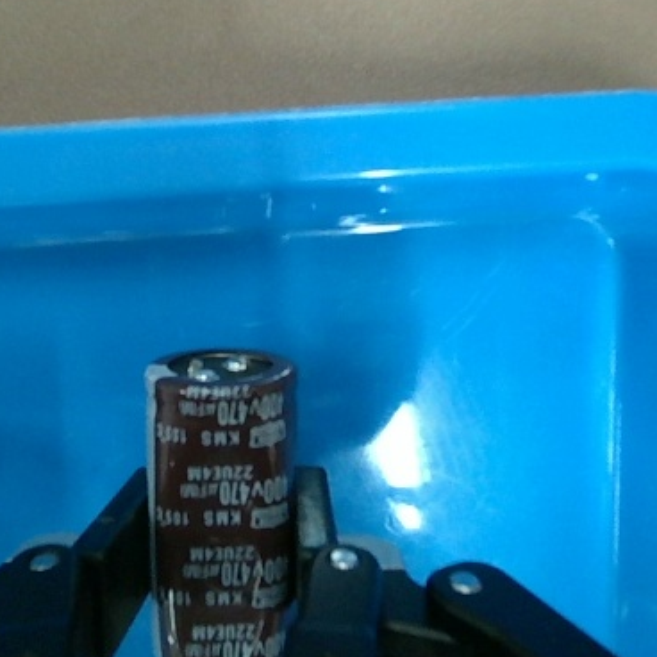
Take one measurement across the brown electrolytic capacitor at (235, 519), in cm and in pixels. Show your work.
True size ≈ 2.8 cm
Endpoints: (149, 519), (293, 519)
Size in pixels = 293 - 149 = 144 px
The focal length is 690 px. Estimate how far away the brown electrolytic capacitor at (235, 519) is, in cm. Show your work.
Depth = focal length · true size / size in pixels = 690 · 2.8 / 144 = 13.4 cm
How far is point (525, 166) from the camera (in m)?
0.12
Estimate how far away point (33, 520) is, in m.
0.17
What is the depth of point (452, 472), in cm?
16.7
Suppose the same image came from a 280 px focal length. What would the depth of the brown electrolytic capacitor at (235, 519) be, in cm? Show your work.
Depth = focal length · true size / size in pixels = 280 · 2.8 / 144 = 5.4 cm
